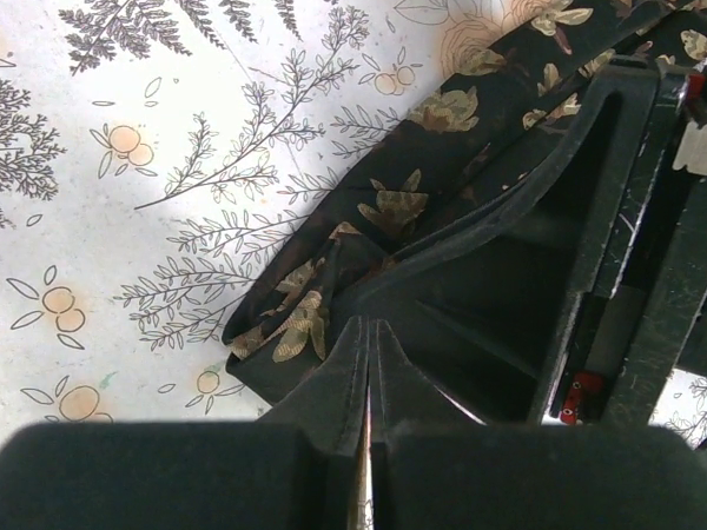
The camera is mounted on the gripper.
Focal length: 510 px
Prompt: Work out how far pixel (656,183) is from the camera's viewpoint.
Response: 10.5 cm

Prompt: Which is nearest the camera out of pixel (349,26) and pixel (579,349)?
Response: pixel (579,349)

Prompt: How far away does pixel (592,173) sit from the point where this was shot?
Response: 11.3 cm

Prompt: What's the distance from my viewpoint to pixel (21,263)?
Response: 17.6 cm

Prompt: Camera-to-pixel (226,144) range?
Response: 19.5 cm

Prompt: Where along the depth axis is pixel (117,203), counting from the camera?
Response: 18.4 cm

